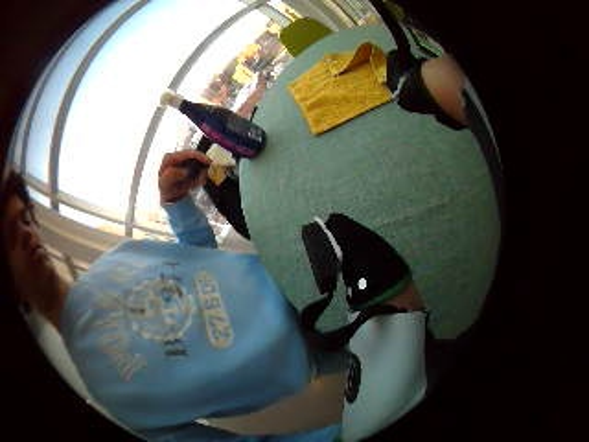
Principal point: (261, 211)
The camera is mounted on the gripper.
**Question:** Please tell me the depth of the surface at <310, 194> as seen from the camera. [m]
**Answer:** Approximately 0.212 m.

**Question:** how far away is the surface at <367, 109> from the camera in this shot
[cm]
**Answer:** 15.3 cm or so.

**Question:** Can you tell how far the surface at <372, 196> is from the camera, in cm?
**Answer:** Approximately 14.0 cm.

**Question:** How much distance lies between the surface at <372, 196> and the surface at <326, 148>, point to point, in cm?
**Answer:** It's about 11.1 cm.

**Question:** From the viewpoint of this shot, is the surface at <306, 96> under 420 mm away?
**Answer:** yes

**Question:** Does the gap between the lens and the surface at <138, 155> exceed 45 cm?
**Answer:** yes

